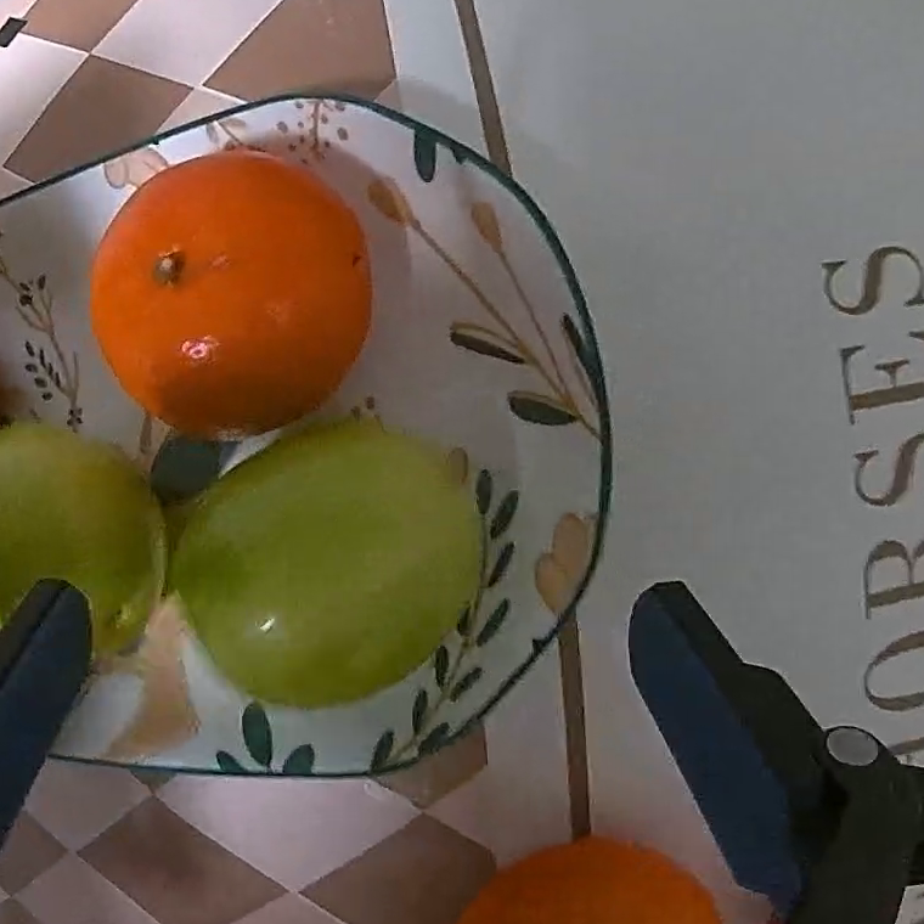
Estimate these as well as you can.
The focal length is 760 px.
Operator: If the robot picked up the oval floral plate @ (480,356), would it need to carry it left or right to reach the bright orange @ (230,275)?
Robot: left
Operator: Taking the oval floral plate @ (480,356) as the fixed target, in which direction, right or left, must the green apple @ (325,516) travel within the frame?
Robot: right
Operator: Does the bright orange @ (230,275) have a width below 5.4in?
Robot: yes
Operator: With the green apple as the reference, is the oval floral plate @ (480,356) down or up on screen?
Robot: up
